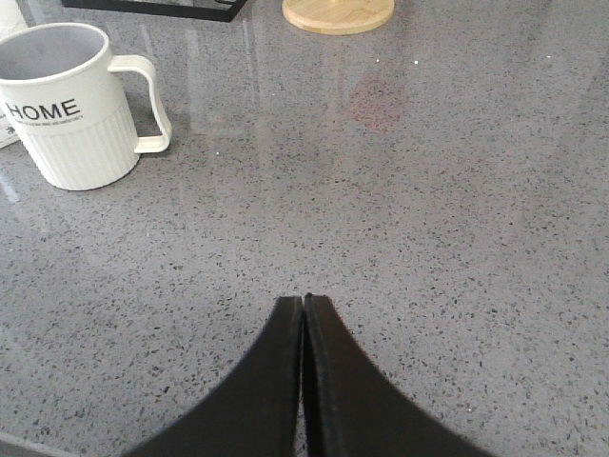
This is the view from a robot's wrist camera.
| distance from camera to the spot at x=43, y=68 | 35.5 cm. |
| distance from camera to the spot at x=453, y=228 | 32.3 cm. |
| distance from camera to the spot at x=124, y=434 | 23.5 cm. |
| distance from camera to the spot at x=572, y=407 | 23.7 cm. |
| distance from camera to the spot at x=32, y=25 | 53.8 cm. |
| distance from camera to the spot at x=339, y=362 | 8.2 cm. |
